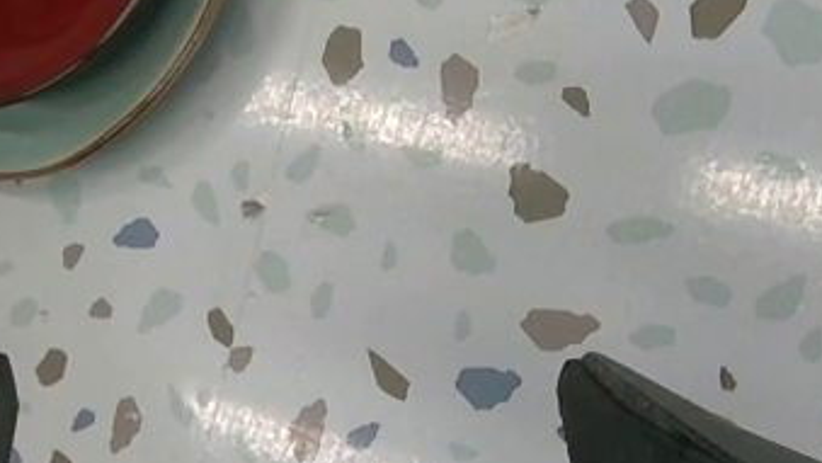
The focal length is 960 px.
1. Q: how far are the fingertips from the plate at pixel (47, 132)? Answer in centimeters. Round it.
21
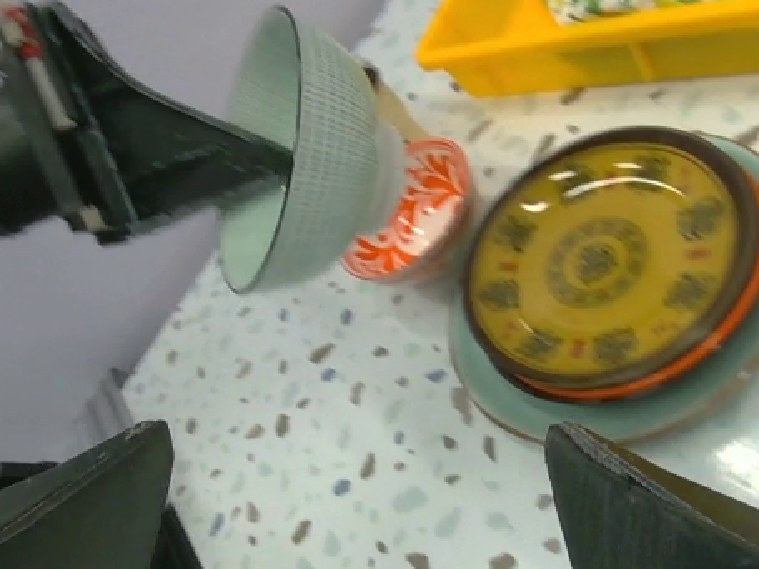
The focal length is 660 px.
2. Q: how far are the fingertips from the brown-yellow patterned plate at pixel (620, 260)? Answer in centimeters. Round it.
24
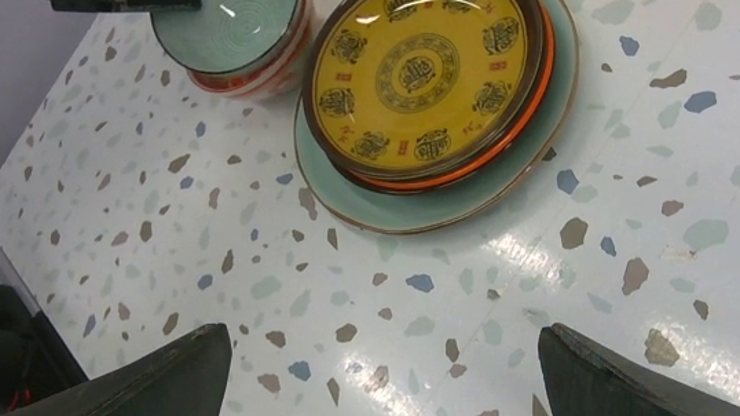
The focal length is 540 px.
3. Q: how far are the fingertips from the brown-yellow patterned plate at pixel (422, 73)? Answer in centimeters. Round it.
23
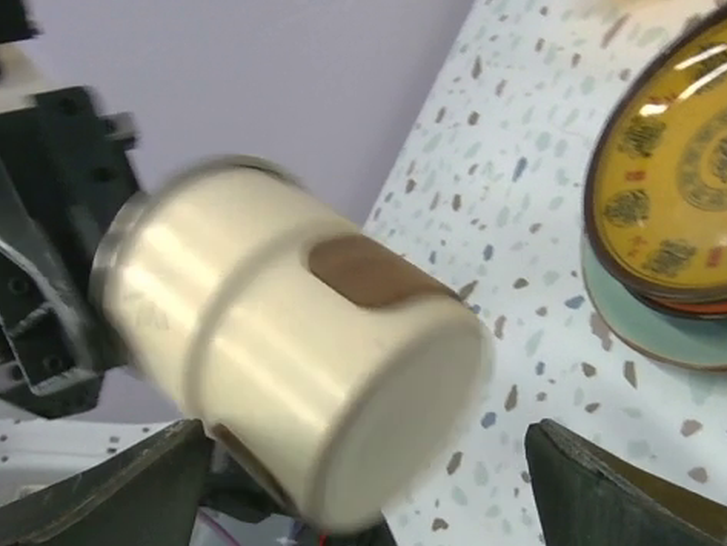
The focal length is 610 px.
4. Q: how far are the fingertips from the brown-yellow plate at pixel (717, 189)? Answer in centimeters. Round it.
23
